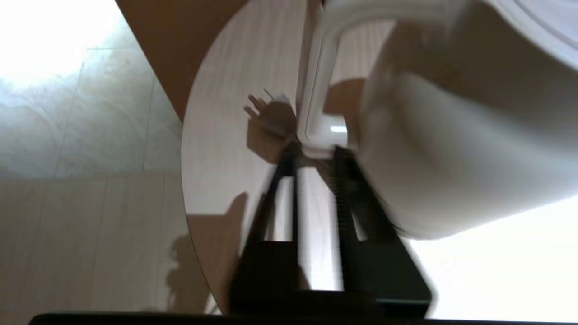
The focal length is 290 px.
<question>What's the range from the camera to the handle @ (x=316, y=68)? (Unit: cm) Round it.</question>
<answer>14 centimeters.</answer>
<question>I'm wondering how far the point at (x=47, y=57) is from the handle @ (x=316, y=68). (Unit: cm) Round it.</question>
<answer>162 centimeters.</answer>
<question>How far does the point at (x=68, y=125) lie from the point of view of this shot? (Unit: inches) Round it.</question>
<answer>46 inches.</answer>
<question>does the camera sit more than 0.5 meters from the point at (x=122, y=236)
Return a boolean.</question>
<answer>True</answer>
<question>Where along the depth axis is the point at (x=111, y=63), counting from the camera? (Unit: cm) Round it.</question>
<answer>129 centimeters.</answer>
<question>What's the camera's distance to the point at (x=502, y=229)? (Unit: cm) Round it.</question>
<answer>26 centimeters.</answer>
